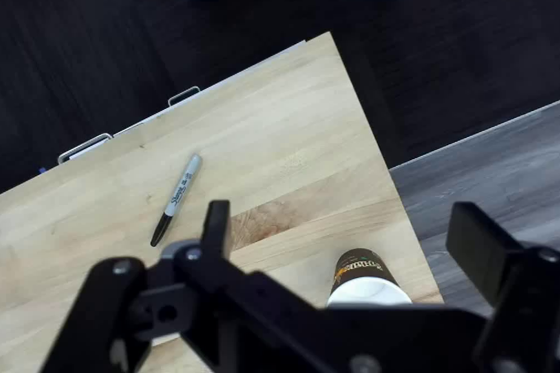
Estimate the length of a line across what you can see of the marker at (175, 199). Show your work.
True size ≈ 13.4 cm
Edges: (153, 246), (198, 155)
Apparent size = √((198 − 153)² + (246 − 155)²) = 102 px
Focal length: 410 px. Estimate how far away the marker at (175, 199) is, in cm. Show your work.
Depth = focal length × true size ÷ apparent size = 410 × 13.4 ÷ 102 = 53.9 cm
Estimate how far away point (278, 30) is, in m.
1.272
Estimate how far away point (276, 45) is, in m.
1.283
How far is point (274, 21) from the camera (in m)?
1.268
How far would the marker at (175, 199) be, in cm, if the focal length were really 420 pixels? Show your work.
Depth = focal length × true size ÷ apparent size = 420 × 13.4 ÷ 102 = 55.2 cm
